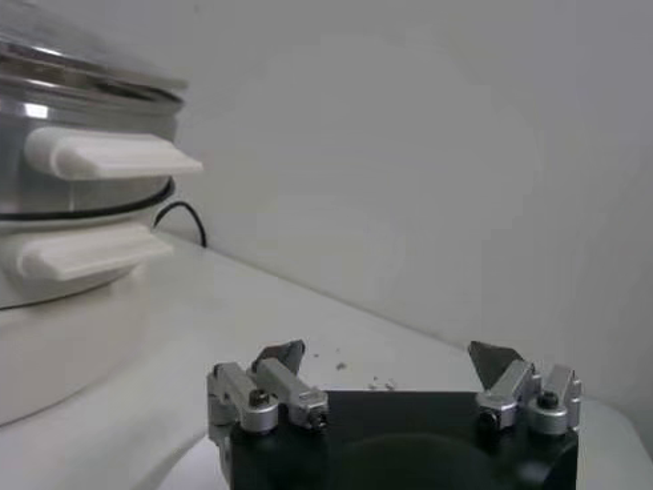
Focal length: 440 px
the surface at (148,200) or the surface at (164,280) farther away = surface at (164,280)
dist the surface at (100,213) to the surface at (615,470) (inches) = 20
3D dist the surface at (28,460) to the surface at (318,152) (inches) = 17
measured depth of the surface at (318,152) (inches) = 23
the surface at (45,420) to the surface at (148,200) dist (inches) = 7
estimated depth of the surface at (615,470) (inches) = 16
